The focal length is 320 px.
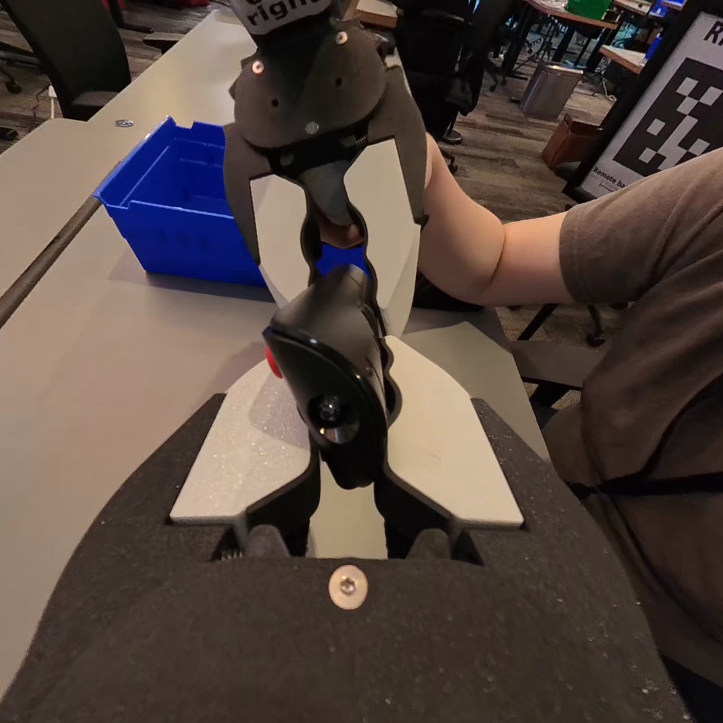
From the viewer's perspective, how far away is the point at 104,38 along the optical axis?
1.015 meters

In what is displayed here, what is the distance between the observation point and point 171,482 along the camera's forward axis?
0.067 meters

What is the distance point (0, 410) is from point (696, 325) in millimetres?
611

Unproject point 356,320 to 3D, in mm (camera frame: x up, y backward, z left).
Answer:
(10, -77, 1)

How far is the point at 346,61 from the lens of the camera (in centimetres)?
14.5

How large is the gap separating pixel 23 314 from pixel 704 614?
706 mm

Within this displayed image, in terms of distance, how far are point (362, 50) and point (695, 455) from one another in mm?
383

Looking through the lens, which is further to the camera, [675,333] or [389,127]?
[675,333]

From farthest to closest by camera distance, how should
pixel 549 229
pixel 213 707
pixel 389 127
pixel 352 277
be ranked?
pixel 549 229 → pixel 389 127 → pixel 352 277 → pixel 213 707

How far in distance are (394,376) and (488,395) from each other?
31.8 cm

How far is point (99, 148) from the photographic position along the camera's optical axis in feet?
1.763

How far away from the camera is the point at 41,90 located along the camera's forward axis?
1996 millimetres

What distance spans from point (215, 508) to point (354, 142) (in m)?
0.156

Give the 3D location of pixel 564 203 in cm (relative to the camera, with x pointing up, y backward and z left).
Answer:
(113.7, -237.7, -145.8)

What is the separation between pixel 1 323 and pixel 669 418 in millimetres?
665

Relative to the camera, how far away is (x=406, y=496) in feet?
0.225

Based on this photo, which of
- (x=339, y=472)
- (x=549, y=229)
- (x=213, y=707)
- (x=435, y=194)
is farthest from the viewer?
(x=549, y=229)

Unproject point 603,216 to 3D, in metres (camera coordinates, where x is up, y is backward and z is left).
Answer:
(0.141, -0.324, -0.236)

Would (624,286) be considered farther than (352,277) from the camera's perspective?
Yes

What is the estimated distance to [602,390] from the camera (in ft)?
1.224

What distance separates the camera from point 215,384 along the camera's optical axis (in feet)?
1.081

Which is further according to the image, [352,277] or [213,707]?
[352,277]

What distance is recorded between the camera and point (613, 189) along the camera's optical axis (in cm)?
66.8
